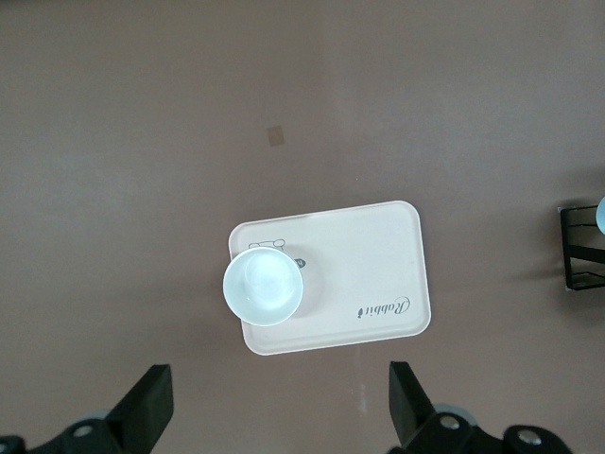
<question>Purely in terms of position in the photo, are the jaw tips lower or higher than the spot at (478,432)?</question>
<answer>higher</answer>
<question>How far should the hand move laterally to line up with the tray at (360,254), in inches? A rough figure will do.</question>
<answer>right 4 inches</answer>
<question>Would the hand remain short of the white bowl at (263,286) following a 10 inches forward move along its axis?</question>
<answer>yes</answer>
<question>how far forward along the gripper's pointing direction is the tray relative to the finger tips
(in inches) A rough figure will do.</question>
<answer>~17 inches</answer>
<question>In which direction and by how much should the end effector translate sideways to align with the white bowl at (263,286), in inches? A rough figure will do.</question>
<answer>left 2 inches</answer>
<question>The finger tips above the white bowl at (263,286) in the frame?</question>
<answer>no</answer>
